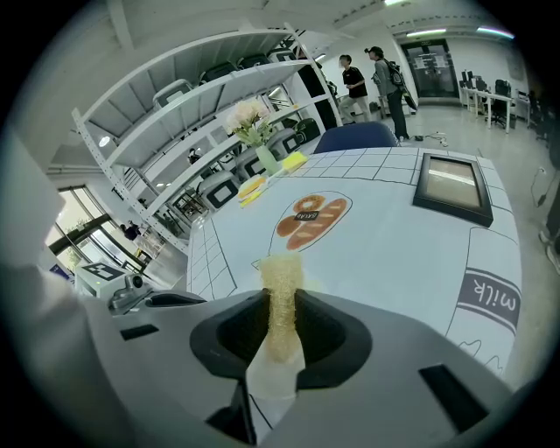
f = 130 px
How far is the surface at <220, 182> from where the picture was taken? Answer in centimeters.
92.7 centimeters
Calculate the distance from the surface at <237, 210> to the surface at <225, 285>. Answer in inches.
11.4 inches
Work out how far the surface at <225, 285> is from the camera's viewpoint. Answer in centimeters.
21.9 centimeters
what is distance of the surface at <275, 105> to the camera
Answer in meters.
2.819 meters
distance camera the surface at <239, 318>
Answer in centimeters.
6.3 centimeters
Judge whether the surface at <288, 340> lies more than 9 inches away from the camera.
no
